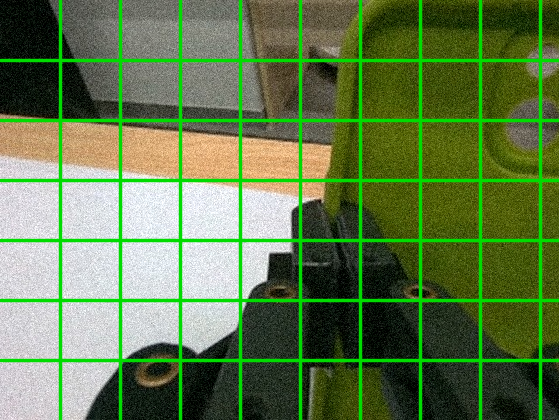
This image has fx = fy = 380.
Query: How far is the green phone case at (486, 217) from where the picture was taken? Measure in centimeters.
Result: 10.2
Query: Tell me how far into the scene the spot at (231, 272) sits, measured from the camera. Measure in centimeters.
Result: 24.1
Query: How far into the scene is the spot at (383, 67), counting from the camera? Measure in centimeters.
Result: 9.1
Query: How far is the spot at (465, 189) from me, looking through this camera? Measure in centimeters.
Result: 9.9
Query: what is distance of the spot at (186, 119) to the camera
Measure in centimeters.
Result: 161.2
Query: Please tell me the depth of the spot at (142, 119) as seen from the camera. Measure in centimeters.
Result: 167.7
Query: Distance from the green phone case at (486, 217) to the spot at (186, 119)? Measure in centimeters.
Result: 162.0
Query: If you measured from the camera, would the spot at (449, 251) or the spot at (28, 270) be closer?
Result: spot at (449, 251)
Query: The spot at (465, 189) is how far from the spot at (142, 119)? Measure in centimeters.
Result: 174.8
